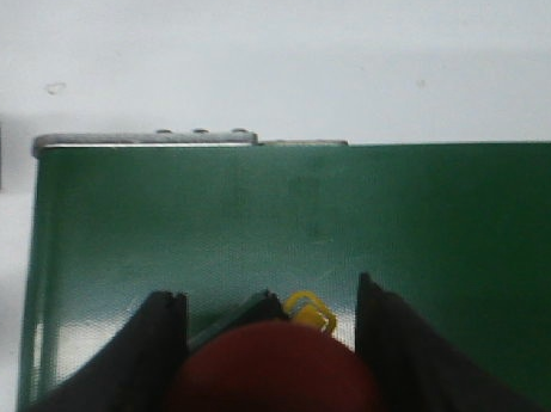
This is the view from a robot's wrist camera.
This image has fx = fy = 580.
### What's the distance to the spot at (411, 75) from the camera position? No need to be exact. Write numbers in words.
Two hundred ninety-eight millimetres.

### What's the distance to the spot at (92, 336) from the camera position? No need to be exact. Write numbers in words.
One hundred ninety-two millimetres.

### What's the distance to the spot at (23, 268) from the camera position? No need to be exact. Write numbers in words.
Two hundred sixty-three millimetres.

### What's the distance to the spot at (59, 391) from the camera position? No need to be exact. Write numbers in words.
Eighty-two millimetres.

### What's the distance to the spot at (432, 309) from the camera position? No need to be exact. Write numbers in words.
Two hundred one millimetres.

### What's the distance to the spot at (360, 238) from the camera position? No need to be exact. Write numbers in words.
Two hundred six millimetres.

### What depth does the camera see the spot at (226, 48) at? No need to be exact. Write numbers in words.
Two hundred ninety-five millimetres.

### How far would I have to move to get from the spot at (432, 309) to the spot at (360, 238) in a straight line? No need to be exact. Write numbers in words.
Thirty-four millimetres.

